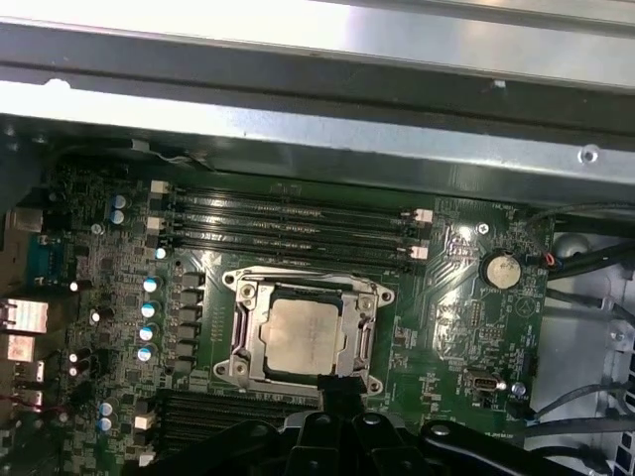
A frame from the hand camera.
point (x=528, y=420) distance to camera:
22 centimetres.
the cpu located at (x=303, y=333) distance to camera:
23 centimetres.
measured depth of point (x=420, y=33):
25 centimetres.
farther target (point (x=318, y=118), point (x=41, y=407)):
Point (x=41, y=407).
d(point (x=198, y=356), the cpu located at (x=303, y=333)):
7 centimetres.
